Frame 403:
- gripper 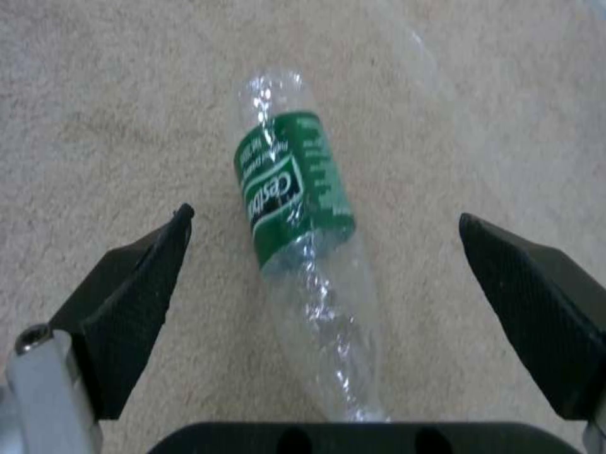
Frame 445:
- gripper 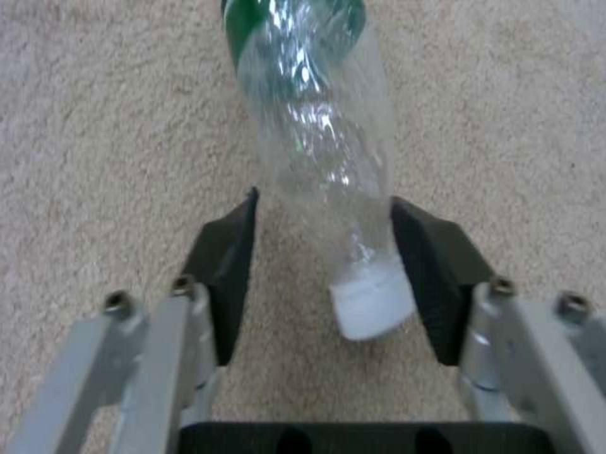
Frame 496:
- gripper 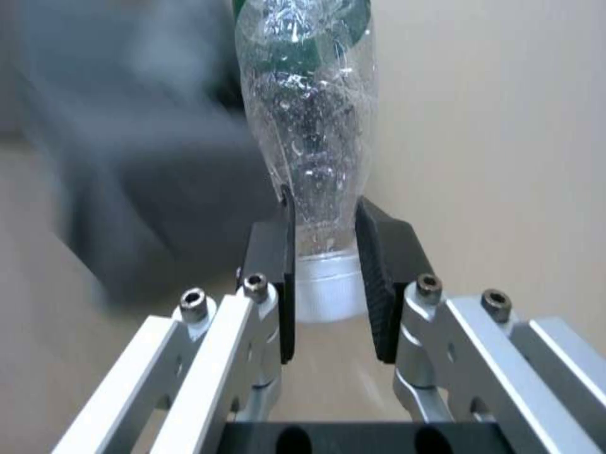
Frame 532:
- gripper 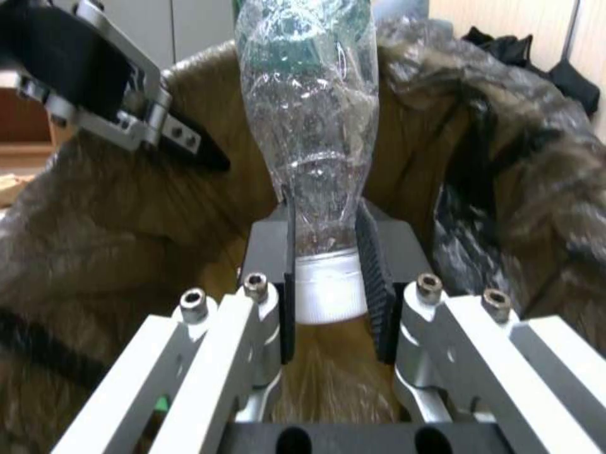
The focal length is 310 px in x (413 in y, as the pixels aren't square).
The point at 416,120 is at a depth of 189 mm.
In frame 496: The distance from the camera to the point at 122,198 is 538 mm.
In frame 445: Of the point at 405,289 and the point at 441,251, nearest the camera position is the point at 441,251.
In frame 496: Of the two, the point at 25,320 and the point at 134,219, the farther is the point at 25,320.
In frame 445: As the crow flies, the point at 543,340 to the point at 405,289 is 62 mm.
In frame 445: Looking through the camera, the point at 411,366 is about 152 mm away.
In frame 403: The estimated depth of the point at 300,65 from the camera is 220 mm.
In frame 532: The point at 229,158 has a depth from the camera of 217 mm.
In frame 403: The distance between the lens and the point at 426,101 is 247 mm.
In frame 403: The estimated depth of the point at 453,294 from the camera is 194 mm.
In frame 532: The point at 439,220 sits 202 mm from the camera.
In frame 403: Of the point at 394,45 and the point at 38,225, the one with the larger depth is the point at 394,45.
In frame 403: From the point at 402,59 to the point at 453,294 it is 150 mm.
